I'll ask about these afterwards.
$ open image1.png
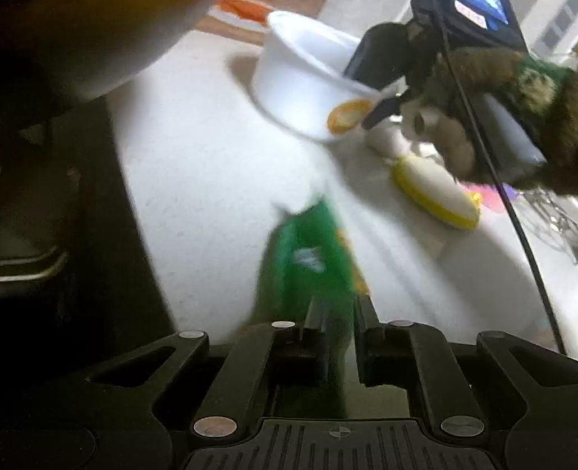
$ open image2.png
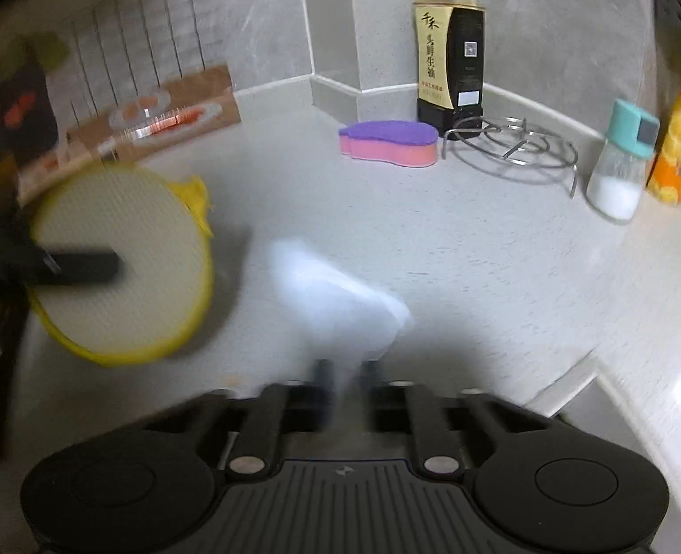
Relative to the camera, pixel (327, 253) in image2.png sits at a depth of 21.9 cm.
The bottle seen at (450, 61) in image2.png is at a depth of 30.2 cm.
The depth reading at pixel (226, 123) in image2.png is 49.4 cm.
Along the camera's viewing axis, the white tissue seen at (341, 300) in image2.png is 18.6 cm out.
